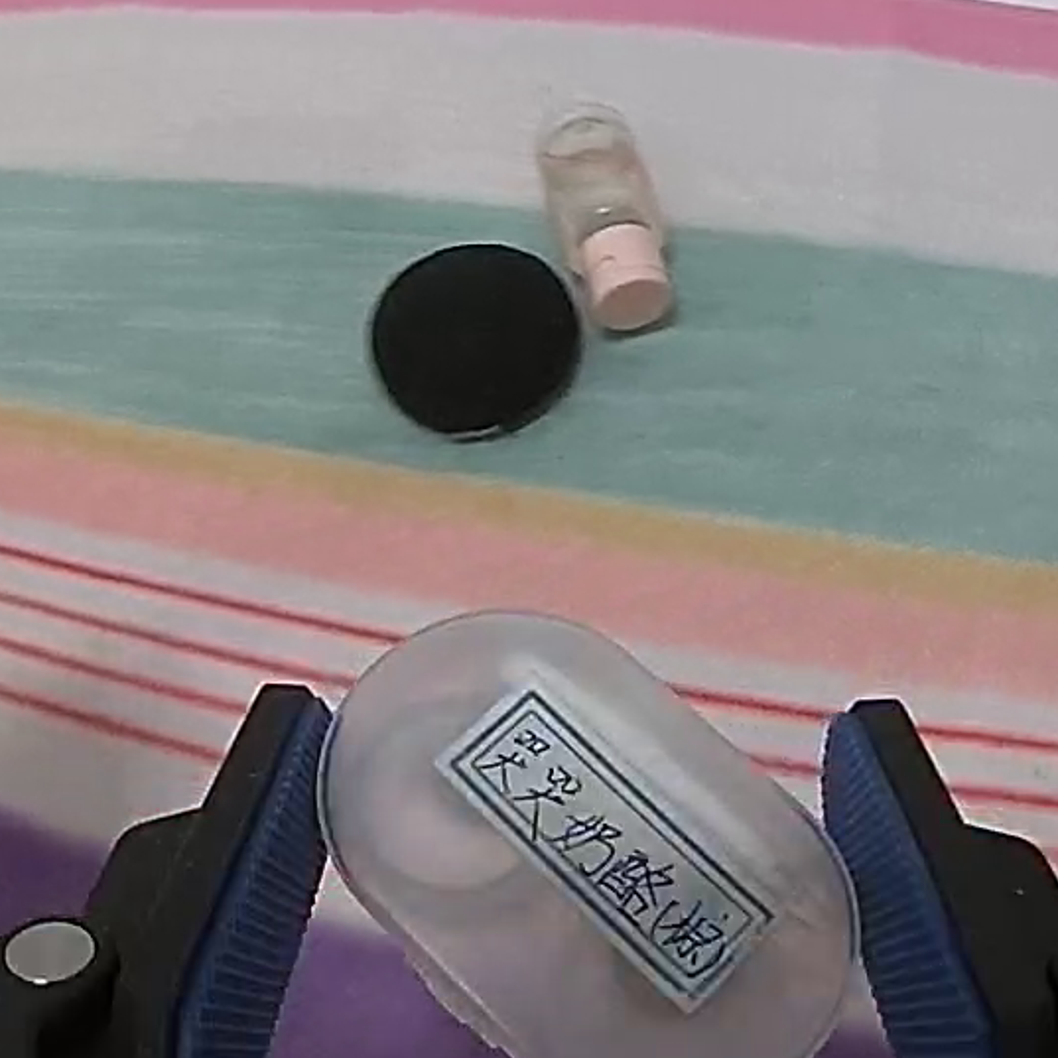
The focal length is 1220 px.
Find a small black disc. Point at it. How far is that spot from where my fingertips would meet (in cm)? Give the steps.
Where the fingertips would meet: at (579, 744), depth: about 12.9 cm
Small black disc: at (479, 337), depth: about 30.3 cm
Forward = object depth - fingertip depth = 30.3 - 12.9 = 17.4 cm
Right of the fingertips: about -2.3 cm
Down from the fingertips: about -5.4 cm
Distance = sqrt(forward^2 + right^2 + down^2) = sqrt(17.4^2 + (-2.3)^2 + (-5.4)^2) = 18.4 cm
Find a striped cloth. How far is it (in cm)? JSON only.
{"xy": [1005, 418], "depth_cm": 28.6}
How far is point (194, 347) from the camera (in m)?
0.321
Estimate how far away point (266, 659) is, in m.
0.270
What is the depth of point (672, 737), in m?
0.116
